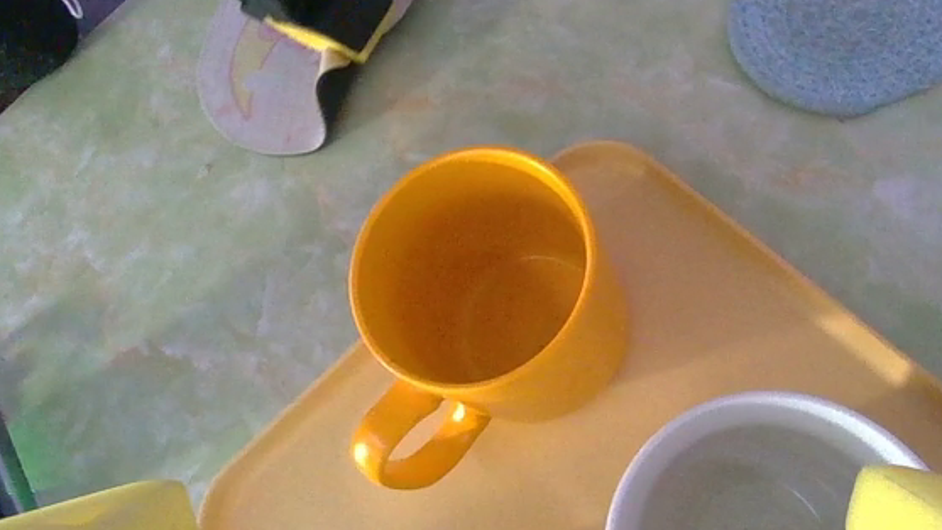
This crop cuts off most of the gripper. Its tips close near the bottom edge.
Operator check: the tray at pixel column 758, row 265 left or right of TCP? right
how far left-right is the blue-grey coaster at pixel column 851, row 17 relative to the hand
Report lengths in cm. right: 15.8
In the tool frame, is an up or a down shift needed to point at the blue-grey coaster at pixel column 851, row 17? up
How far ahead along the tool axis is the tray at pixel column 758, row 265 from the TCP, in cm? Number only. 17.7
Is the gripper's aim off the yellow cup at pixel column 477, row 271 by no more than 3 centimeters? No.
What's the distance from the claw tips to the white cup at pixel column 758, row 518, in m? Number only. 0.181
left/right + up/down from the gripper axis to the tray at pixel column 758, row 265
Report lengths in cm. right: 10.2; down: 5.0
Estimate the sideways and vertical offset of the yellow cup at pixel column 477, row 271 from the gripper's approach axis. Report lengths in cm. left: 1.6; down: 6.1
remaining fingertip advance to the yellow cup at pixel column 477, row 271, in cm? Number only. 19.3
